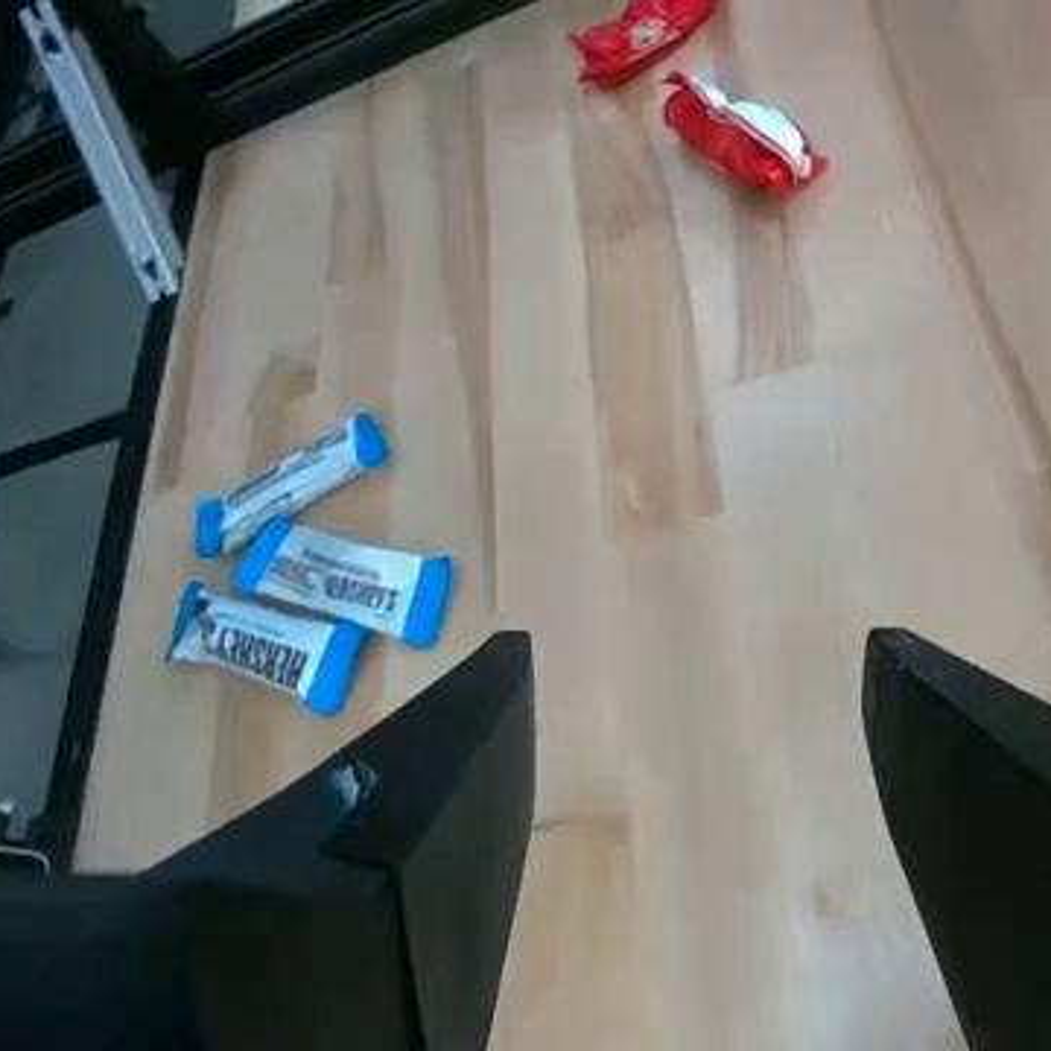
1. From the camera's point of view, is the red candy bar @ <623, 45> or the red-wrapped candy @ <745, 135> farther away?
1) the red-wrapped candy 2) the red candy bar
2
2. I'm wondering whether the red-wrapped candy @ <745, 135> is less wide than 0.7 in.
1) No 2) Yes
1
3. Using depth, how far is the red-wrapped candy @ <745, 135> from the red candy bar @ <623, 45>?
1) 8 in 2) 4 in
2
